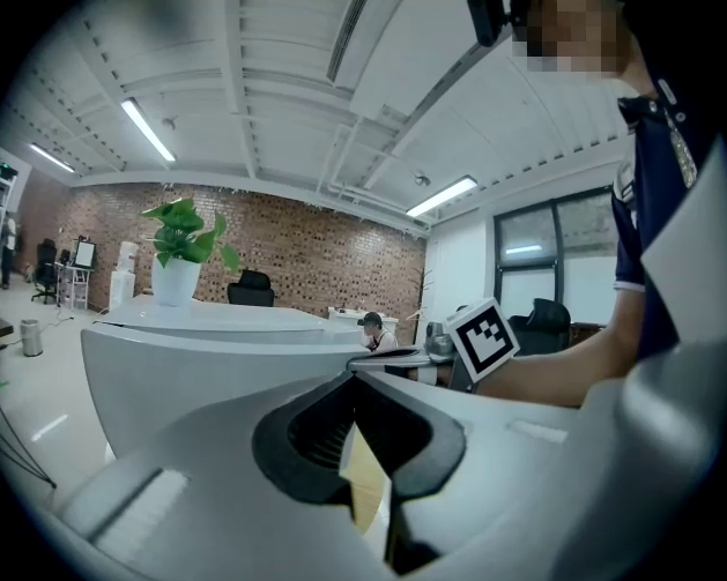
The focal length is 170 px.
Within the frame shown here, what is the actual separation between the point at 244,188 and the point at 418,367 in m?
3.31

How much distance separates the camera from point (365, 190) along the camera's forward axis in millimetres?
2533

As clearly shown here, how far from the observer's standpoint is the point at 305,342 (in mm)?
311

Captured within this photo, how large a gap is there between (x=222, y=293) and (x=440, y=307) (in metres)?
3.56

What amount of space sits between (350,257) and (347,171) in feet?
4.50

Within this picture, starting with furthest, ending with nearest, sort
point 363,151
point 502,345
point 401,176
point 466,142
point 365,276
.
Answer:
point 365,276, point 401,176, point 363,151, point 466,142, point 502,345

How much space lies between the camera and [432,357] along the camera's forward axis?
6.63 inches

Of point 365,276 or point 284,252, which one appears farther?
point 365,276

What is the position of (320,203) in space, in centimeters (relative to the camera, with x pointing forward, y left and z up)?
(265.6, 70.1, 143.0)

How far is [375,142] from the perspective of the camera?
5.769 feet

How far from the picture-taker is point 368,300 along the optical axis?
9.964 ft

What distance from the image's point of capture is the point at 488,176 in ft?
6.20

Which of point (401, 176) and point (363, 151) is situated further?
point (401, 176)

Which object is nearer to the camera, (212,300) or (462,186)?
(462,186)

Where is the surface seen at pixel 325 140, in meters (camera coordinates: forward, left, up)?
(1.777, 0.478, 1.903)

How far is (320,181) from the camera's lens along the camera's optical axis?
7.204ft

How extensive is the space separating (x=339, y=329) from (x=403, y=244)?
3227 millimetres

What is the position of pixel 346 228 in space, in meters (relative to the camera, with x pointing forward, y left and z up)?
(2.880, 0.296, 1.070)

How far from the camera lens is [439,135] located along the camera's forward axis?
1.48 meters

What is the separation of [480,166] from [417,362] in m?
2.78

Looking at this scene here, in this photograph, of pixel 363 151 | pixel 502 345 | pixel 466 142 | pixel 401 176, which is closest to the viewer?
pixel 502 345

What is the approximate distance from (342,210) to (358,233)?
48.4 cm

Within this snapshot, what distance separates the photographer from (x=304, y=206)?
2.62 metres
